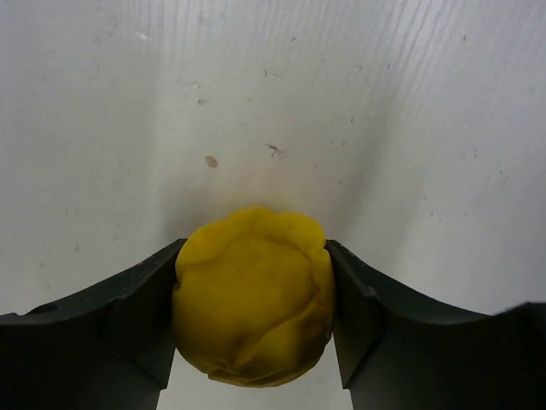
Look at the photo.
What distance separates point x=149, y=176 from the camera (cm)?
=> 14.3 cm.
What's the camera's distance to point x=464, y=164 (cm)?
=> 15.1 cm.
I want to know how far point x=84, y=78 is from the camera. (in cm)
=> 12.5 cm.
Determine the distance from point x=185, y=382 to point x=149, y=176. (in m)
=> 0.130 m.
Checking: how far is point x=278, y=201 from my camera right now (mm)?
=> 152 mm.
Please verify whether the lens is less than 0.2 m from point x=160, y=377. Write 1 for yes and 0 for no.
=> 1
